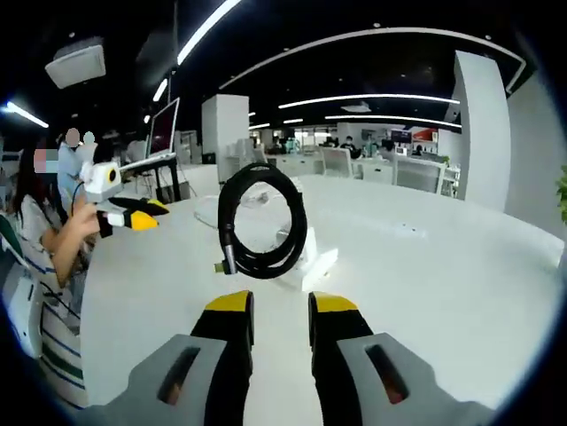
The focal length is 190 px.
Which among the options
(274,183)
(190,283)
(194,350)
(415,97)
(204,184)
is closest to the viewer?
(194,350)

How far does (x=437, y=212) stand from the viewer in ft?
1.65

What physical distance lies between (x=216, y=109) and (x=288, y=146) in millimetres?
2132

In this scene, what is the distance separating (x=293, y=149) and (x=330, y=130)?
5.031 feet

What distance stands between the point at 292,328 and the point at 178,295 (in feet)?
0.49

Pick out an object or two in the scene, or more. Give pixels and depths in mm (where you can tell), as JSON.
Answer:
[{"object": "coil", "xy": [261, 222], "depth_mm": 443}, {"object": "striped sleeve", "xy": [60, 346]}, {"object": "charger", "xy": [312, 264], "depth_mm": 228}]

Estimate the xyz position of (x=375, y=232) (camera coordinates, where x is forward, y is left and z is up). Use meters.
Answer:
(0.379, -0.206, -0.043)

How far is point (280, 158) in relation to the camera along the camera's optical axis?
124.05 inches

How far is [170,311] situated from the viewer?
0.17m

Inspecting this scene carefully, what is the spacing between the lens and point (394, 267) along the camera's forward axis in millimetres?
251

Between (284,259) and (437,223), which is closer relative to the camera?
(284,259)

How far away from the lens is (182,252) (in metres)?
0.30

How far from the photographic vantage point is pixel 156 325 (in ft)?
0.48

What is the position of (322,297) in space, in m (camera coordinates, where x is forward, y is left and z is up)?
(0.097, -0.022, -0.048)

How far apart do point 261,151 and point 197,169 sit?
182.5 centimetres

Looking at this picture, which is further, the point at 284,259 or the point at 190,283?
the point at 190,283

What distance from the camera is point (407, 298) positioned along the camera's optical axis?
0.605 ft

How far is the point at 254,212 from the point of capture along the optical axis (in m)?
0.51
